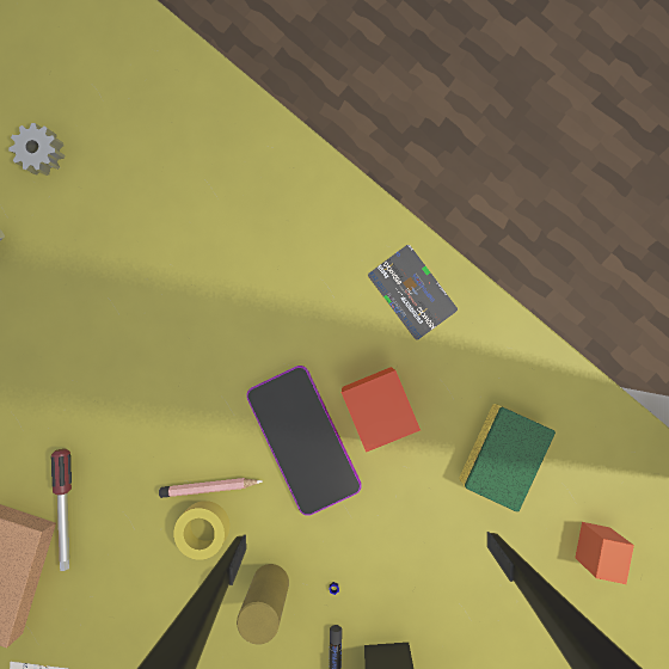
depth from camera for the block at (380, 409)
(1) 39.0 cm (2) 90.8 cm (3) 138.6 cm (4) 59.5 cm
(1) 39.0 cm
Tell me the distance from the viewpoint to the pencil at (206, 488).
(1) 20.4 cm (2) 43.0 cm
(2) 43.0 cm
Quick one: depth of the sponge at (505, 458)?
(1) 268.0 cm (2) 40.2 cm (3) 75.7 cm (4) 142.5 cm
(2) 40.2 cm
